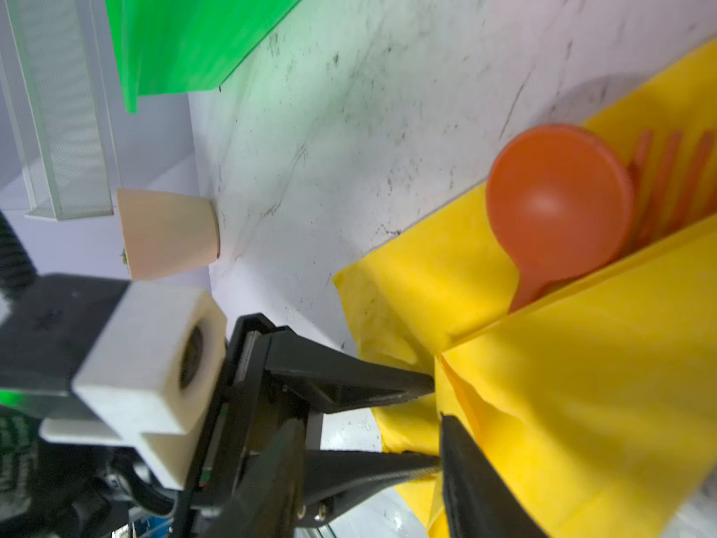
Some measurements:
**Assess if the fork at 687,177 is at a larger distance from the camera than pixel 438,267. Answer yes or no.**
No

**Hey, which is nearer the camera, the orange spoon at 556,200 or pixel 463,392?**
That would be the orange spoon at 556,200.

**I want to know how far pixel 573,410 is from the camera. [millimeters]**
94 millimeters or so.

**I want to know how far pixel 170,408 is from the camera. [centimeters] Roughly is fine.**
About 8 centimeters from the camera.

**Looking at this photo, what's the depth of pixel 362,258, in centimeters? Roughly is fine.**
About 18 centimeters from the camera.

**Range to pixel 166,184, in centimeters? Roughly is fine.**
It's 60 centimeters away.

